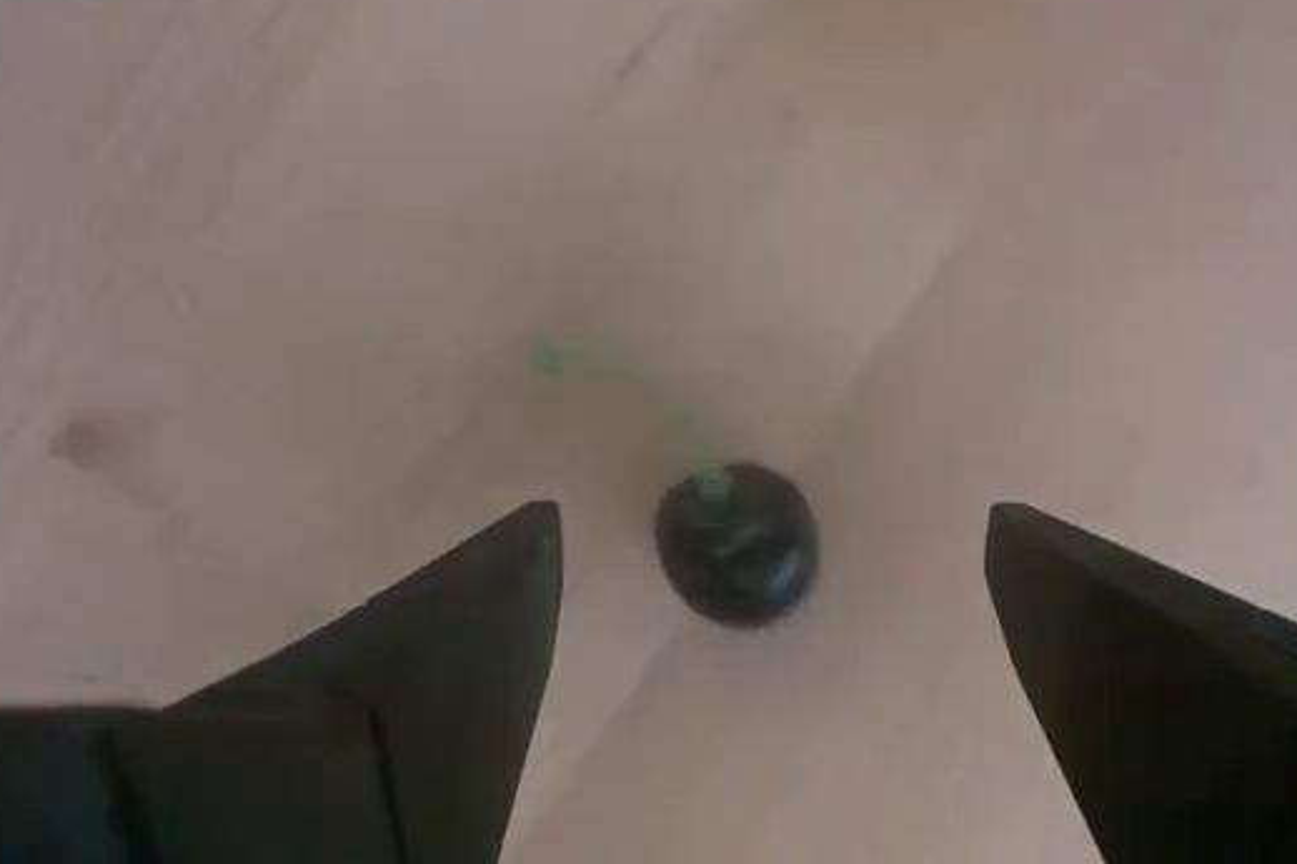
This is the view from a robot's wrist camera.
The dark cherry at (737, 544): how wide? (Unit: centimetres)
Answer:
About 2.6 cm.
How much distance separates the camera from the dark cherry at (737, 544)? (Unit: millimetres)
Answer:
About 130 mm.
